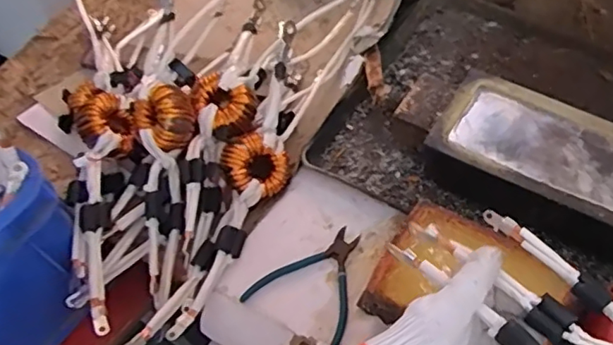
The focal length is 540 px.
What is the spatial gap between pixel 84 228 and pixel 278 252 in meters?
0.213

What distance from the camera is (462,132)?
0.625 metres

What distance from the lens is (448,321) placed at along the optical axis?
379 millimetres

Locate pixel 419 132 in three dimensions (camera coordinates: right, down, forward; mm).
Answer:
(141, -50, 667)

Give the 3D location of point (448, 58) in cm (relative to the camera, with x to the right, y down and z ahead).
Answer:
(21.6, -17.1, 80.9)

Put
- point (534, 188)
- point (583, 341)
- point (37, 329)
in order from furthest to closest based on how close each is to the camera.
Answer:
point (37, 329) > point (534, 188) > point (583, 341)

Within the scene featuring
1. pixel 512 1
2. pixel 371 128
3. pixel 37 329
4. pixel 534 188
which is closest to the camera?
pixel 534 188

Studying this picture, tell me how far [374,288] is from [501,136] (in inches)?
9.34

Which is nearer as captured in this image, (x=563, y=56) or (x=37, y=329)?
(x=37, y=329)

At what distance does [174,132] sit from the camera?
0.700 meters

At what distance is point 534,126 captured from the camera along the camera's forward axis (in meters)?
0.614

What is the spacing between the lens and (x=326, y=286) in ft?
2.056

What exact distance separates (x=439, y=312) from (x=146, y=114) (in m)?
0.484

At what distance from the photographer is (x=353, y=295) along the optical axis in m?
0.607

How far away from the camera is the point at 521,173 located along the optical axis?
0.580 metres

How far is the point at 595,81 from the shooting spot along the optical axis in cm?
74.9

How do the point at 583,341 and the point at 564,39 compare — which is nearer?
the point at 583,341

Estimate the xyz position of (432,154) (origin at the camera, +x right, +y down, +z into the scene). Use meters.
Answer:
(0.168, -0.025, 0.708)

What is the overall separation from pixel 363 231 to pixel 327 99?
0.791 feet

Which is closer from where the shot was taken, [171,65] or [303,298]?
[303,298]

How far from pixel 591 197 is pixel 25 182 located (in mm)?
585

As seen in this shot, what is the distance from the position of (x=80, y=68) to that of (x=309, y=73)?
33.3cm

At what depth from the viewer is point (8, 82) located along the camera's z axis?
91.1cm
